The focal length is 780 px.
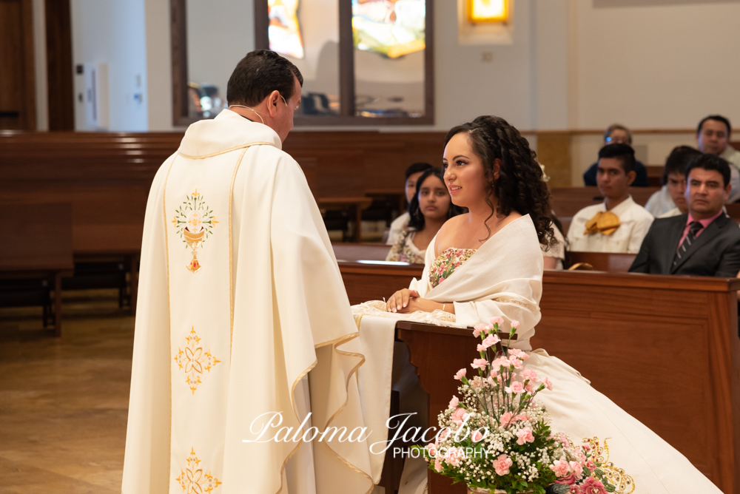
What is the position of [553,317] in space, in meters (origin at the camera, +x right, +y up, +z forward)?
(0.78, -0.30, 3.34)

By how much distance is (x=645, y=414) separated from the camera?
3.10 meters

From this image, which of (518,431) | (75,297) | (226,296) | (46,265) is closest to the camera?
(518,431)

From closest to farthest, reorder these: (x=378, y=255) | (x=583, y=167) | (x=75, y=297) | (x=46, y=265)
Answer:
(x=378, y=255), (x=46, y=265), (x=75, y=297), (x=583, y=167)

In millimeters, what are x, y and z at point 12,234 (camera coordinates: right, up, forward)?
(-2799, 102, 6137)

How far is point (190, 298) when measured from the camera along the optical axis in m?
2.23

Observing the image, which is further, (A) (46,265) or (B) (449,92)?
(B) (449,92)

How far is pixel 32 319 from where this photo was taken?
688cm

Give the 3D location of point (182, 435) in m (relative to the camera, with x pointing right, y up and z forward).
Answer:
(-0.53, -0.54, 2.23)

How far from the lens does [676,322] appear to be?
3.04 m

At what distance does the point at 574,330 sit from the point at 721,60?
28.6 feet

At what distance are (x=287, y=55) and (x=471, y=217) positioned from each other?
9081mm

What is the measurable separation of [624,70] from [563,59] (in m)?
0.88

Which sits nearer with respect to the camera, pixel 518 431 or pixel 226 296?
pixel 518 431

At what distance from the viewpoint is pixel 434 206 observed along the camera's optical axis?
4234mm

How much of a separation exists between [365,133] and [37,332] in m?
4.92

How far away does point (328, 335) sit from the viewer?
6.93ft

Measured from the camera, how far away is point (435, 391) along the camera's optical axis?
2336 mm

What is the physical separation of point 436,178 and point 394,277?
80 centimetres

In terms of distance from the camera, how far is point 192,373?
2.22 metres

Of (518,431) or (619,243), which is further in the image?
(619,243)

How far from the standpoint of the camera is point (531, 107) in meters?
11.1

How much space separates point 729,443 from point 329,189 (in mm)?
6048
